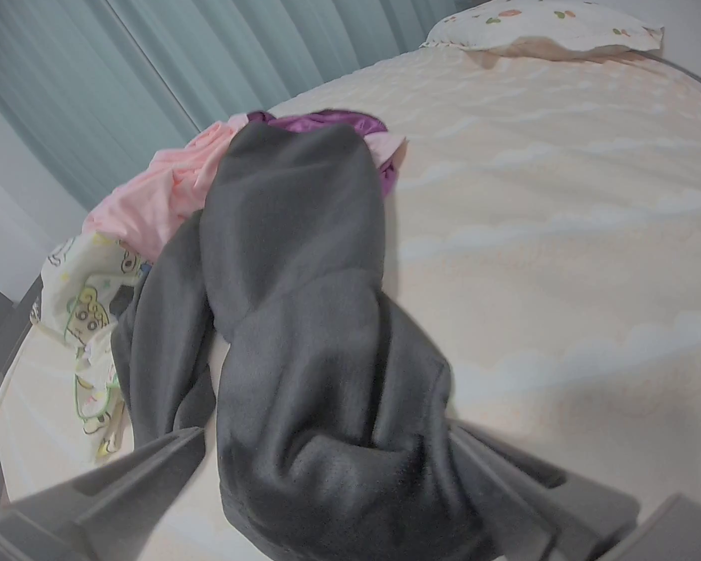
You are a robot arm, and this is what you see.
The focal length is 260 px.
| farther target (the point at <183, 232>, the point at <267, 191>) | the point at <183, 232> |
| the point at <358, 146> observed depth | 19.7 cm |
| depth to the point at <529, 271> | 11.4 cm |
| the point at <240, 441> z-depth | 8.0 cm |
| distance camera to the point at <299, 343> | 9.6 cm |
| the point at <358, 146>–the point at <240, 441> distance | 21.0 cm |
